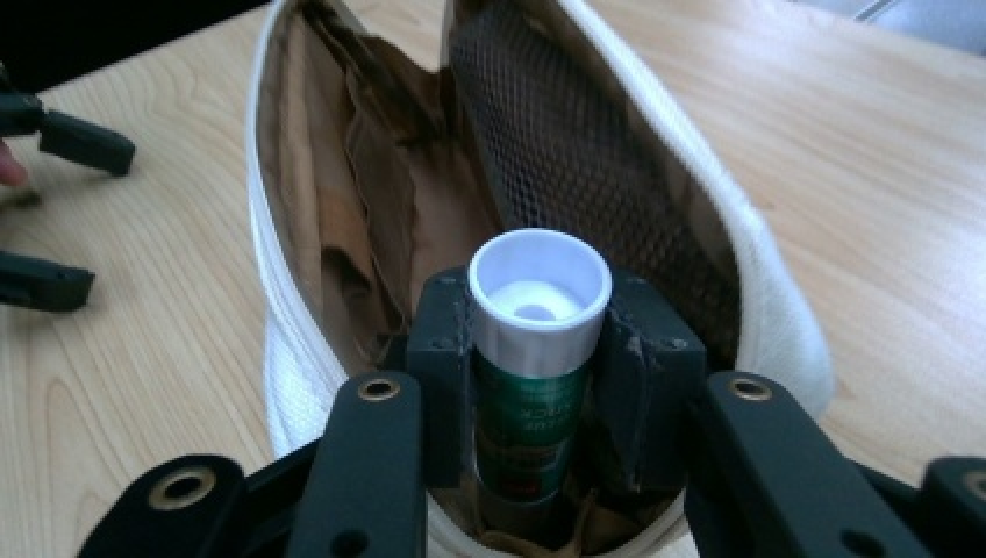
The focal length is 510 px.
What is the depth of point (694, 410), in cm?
7.2
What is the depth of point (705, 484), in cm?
6.8
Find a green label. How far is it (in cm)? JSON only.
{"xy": [529, 408], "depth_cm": 9.1}
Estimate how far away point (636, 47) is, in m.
0.322
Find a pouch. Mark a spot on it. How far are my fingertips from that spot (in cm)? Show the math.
Where the fingertips would meet: at (531, 308), depth ~ 11.2 cm
Pouch: at (531, 166), depth ~ 16.1 cm
Forward = object depth - fingertip depth = 16.1 - 11.2 = 4.9 cm
Right of the fingertips ~ 0.4 cm
Down from the fingertips ~ -4.2 cm
Straight-line distance = sqrt(forward**2 + right**2 + down**2) = sqrt(4.9**2 + 0.4**2 + (-4.2)**2) = 6.5 cm
